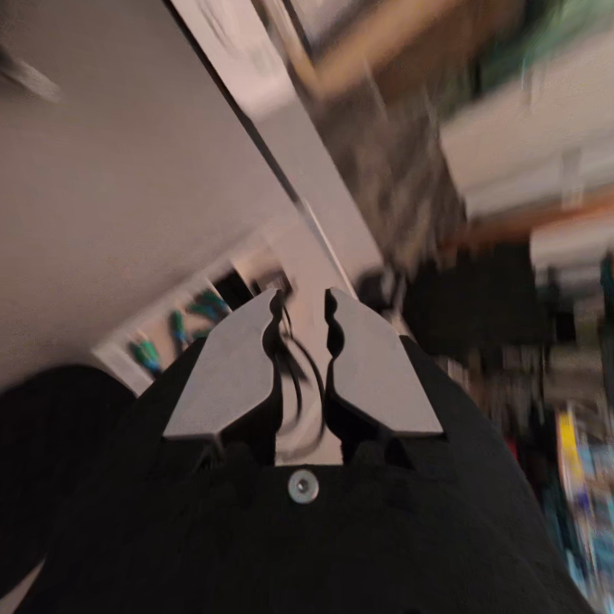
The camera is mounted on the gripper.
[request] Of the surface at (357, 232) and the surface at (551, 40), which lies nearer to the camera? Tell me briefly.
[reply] The surface at (357, 232) is nearer the lens.
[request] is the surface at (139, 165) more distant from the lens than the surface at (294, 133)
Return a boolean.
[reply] false
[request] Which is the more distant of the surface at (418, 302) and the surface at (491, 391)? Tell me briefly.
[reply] The surface at (491, 391) is the more distant one.
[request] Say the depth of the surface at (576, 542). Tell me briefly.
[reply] 335.0 cm, roughly.
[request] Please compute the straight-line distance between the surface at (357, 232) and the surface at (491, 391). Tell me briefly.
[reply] I get 446.0 cm.
